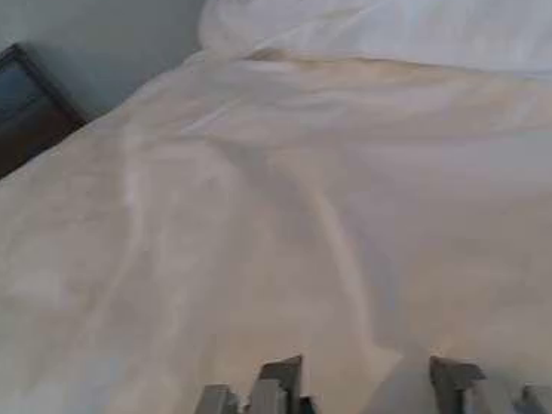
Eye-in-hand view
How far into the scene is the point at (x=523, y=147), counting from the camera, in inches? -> 12.4 in
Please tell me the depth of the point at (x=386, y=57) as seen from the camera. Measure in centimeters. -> 51.2 cm
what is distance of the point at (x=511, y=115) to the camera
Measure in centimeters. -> 35.0 cm
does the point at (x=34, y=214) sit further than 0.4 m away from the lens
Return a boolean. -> true
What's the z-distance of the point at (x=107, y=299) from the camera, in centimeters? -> 44.5 cm
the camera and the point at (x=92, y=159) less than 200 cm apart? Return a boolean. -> true
